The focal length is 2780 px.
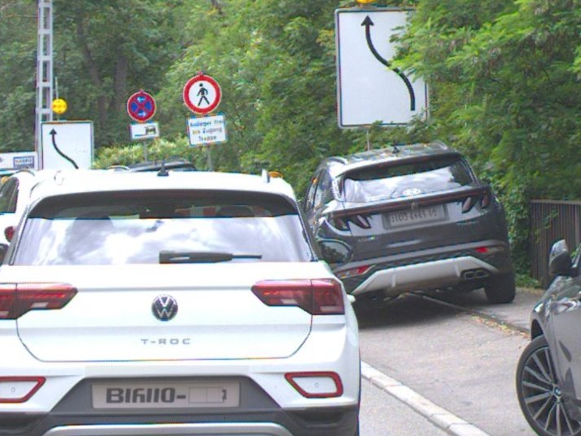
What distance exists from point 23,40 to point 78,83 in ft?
19.6

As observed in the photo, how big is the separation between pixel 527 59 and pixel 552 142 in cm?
90

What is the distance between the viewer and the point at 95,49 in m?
76.4

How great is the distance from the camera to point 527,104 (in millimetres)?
28180

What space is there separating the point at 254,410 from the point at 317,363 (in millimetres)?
339

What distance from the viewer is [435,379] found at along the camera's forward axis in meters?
20.3

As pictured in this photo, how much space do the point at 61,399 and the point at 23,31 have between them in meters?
64.9

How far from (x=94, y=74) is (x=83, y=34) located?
4.32 meters

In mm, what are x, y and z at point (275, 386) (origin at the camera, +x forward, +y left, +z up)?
(11571, 65, -698)

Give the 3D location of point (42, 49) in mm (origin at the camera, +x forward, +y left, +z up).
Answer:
(72816, 6491, 4406)

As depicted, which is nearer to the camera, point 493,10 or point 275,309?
point 275,309

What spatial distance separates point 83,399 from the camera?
37.8ft

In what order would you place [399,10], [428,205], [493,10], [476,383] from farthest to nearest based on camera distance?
[399,10], [493,10], [428,205], [476,383]

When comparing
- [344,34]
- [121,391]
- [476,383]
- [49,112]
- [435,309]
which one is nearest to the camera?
[121,391]

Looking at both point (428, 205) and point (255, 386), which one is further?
point (428, 205)

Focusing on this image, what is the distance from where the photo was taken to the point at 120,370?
11.6 m

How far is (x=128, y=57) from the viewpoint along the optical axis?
74.7 meters

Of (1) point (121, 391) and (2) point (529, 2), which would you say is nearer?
(1) point (121, 391)

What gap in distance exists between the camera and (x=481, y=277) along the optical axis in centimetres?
2639

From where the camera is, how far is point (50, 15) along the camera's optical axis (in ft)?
238

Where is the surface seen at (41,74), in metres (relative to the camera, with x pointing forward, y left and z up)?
(75.76, 6.78, 3.87)

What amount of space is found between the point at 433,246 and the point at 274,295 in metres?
14.6

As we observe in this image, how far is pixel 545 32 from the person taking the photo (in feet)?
89.6
